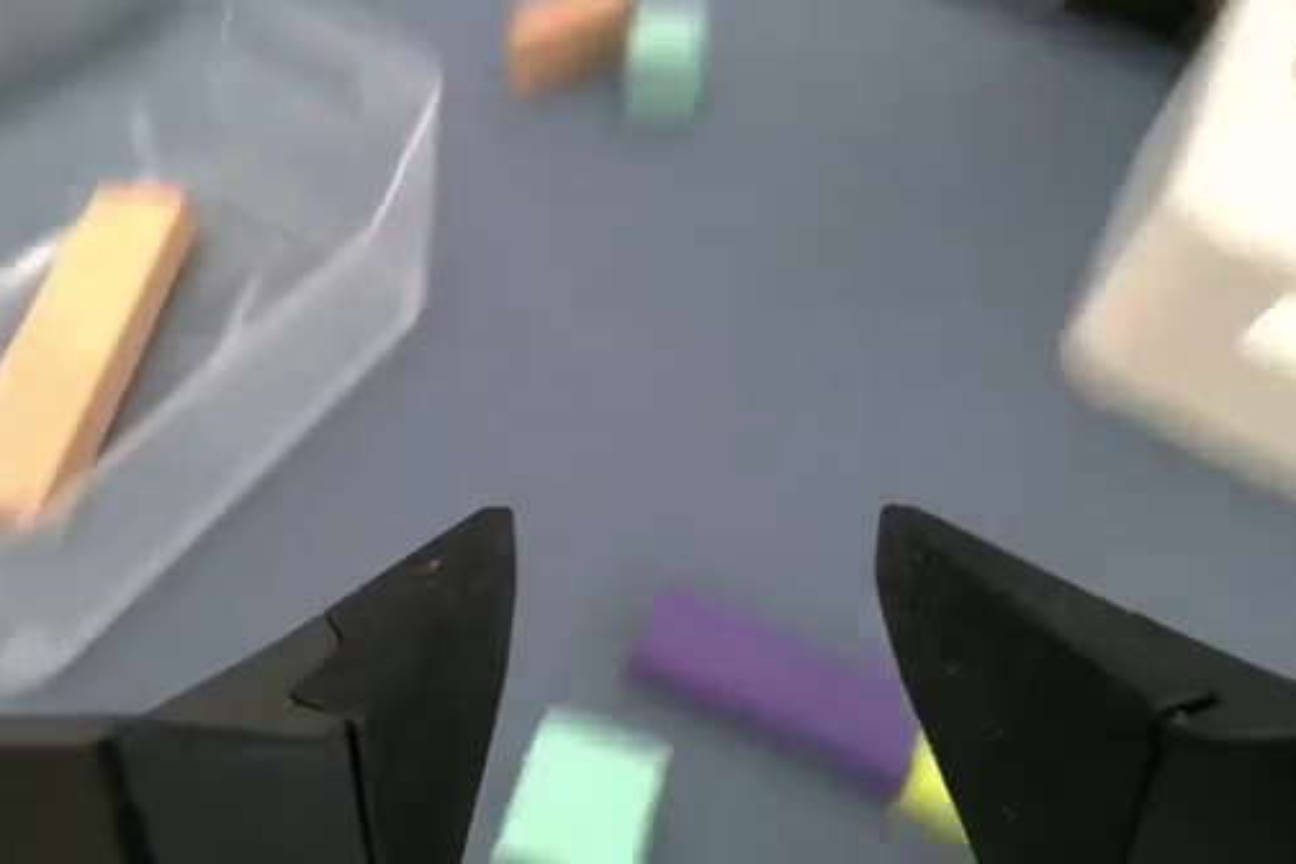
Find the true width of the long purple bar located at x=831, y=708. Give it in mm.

approx. 24 millimeters

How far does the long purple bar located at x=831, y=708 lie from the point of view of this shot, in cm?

approx. 20.9 centimeters

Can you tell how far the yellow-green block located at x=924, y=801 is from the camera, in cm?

approx. 20.5 centimeters

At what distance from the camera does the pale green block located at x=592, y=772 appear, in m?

approx. 0.198 meters

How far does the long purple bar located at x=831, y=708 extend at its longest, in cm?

approx. 7.3 centimeters

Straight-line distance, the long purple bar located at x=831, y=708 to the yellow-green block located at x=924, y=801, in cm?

approx. 3.1 centimeters

